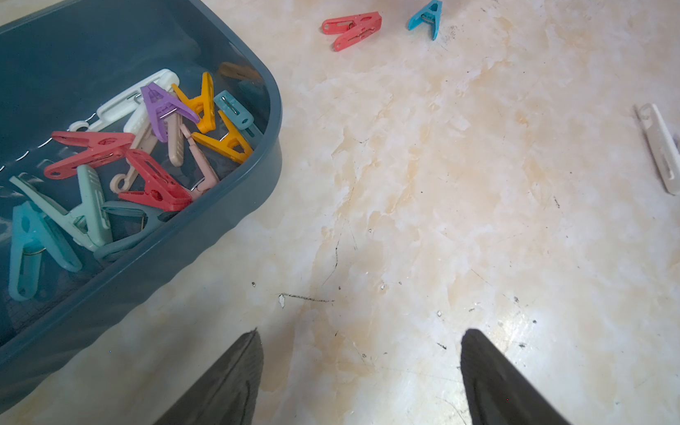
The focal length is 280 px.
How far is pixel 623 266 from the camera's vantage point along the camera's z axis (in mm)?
191

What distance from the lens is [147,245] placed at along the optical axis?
4.90 inches

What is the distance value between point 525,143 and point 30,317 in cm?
35.8

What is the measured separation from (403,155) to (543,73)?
17.0 centimetres

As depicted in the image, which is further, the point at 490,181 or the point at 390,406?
the point at 490,181

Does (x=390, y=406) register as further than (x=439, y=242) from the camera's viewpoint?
No

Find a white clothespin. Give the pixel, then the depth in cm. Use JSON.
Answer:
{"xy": [669, 156], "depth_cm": 20.9}

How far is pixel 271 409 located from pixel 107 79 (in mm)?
241

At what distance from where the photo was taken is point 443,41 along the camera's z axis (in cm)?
25.7

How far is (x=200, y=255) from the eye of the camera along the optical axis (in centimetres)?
19.0

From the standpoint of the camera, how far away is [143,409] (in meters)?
0.164

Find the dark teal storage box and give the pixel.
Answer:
(181,242)

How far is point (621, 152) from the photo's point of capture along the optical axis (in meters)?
0.221

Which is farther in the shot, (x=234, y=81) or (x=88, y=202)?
(x=234, y=81)

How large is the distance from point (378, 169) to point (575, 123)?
186 millimetres

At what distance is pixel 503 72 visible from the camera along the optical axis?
0.247 m

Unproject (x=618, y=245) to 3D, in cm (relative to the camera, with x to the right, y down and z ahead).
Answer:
(20.9, 2.3, 19.6)

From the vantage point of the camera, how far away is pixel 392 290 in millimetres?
185

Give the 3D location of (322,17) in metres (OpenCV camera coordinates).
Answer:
(-0.017, -0.181, 0.264)
